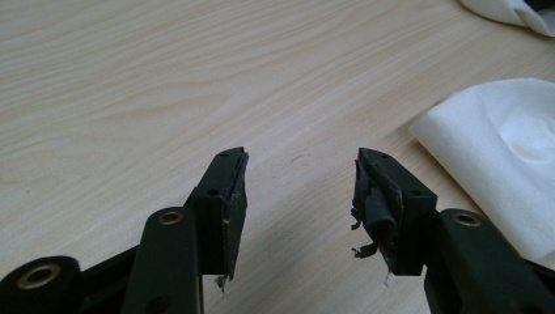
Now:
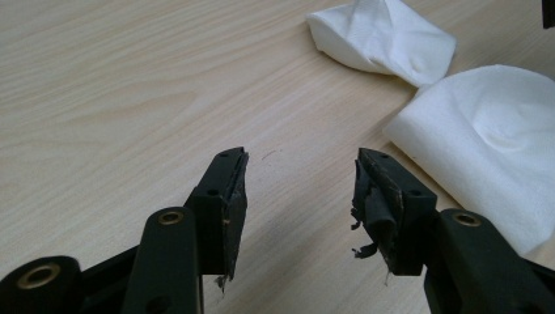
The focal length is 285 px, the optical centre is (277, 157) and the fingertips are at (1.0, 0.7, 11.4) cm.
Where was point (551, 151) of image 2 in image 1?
out of view
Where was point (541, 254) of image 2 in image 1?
[554, 260]
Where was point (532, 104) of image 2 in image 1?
out of view
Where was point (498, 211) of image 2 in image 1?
[515, 214]
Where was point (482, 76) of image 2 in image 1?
[515, 87]
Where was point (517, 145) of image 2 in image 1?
[543, 159]
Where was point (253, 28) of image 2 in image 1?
[282, 33]
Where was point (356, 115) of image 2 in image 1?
[382, 121]
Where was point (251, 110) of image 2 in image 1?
[280, 114]
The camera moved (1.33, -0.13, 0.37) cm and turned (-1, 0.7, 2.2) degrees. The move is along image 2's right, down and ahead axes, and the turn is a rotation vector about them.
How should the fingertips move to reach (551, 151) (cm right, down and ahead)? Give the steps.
Match in image 1: out of view, so can't triangulate
Depth ≈ 15.1 cm
Right of the camera ≈ 14.7 cm
Down from the camera ≈ -0.3 cm
From the fingertips = (right, down, depth) - fingertips = (14.7, -0.3, 15.1) - (1.0, 0.7, 11.4) = (13.7, -1.0, 3.7) cm
Would the fingertips close on that exact spot? no
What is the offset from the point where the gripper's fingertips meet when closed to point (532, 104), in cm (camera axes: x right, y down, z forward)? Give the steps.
Match in image 1: out of view, so can't triangulate
Depth ≈ 15.5 cm
Right of the camera = (x - centre x) × depth / focal length = (532 - 277) × 15.5 / 285 = 13.9 cm
Down from the camera = (y - centre y) × depth / focal length = (104 - 157) × 15.5 / 285 = -2.9 cm
From the fingertips = (right, down, depth) - fingertips = (13.9, -2.9, 15.5) - (1.0, 0.7, 11.4) = (12.9, -3.6, 4.1) cm
Would the fingertips close on that exact spot? no
